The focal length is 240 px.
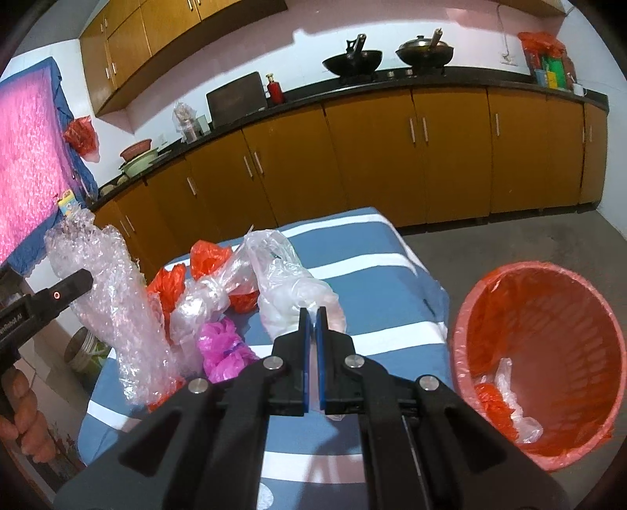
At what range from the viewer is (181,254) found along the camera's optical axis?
4.823 ft

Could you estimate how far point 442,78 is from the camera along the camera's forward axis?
67.7 cm

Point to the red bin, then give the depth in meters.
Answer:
(466, 314), 0.221 meters

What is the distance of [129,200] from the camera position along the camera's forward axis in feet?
3.52

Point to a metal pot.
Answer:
[82, 348]

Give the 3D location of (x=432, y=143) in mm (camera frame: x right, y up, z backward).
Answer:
(519, 483, -866)

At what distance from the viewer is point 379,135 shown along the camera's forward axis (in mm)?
896

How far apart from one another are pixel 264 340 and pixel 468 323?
24.0 centimetres

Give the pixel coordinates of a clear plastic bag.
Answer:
(290, 283)

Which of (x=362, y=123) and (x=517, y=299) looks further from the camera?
(x=362, y=123)

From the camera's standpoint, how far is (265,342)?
0.28 metres

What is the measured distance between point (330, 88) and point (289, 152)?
25.28 inches

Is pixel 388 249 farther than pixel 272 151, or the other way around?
pixel 272 151

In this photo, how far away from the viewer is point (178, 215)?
130.1 cm

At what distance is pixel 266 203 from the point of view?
3.851 feet

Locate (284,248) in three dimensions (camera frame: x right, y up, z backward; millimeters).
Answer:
(-20, 5, -171)

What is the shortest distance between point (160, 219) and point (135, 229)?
21.8 cm

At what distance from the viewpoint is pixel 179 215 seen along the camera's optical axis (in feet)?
4.26
